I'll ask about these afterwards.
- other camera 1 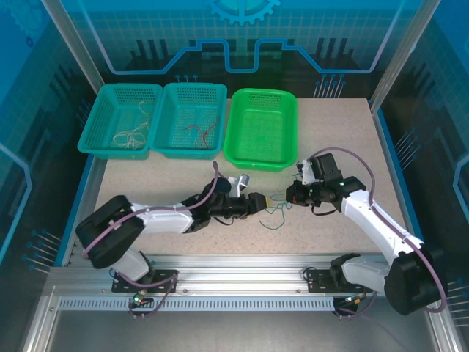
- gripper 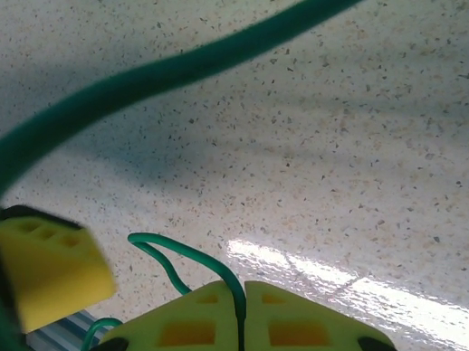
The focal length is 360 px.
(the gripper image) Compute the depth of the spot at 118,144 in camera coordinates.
Maybe 287 mm.
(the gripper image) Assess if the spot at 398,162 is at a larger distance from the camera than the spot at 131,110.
No.
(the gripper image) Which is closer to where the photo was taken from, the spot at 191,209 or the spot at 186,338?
The nearer one is the spot at 186,338.
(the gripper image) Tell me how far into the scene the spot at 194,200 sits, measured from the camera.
248 mm from the camera.
